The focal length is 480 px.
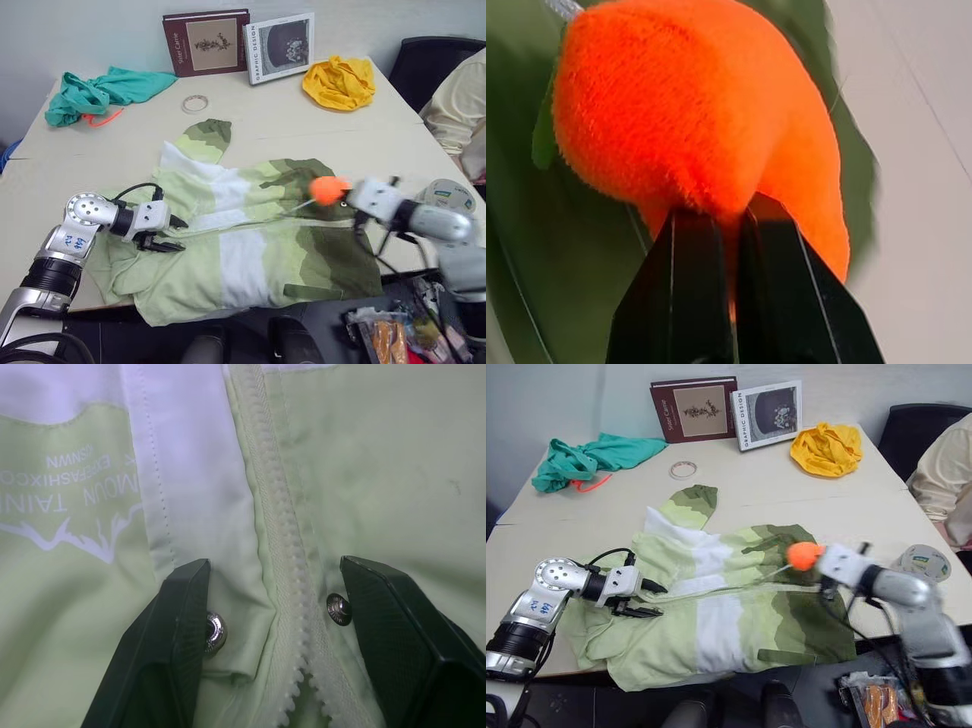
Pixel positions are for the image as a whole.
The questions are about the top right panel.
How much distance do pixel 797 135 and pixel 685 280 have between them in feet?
0.157

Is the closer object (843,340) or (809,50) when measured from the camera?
(843,340)

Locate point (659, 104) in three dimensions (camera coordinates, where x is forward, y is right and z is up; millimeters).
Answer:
(83, -12, 14)

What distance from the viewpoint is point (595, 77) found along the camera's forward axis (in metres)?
0.085

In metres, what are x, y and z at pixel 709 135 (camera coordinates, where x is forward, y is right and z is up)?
(0.082, -0.003, 0.008)

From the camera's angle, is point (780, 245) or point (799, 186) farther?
point (799, 186)

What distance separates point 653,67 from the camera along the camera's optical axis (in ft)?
0.276

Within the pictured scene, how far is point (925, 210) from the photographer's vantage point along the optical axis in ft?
0.805

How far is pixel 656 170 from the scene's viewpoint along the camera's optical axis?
3.30 inches

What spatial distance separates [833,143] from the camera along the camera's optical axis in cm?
12.0

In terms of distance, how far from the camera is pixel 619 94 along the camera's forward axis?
0.277 ft

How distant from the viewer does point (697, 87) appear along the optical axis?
0.271 feet

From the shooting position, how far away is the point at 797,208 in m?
0.105

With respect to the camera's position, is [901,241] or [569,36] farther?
[901,241]

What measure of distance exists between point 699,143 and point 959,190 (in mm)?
228

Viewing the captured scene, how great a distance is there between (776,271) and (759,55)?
0.044 meters
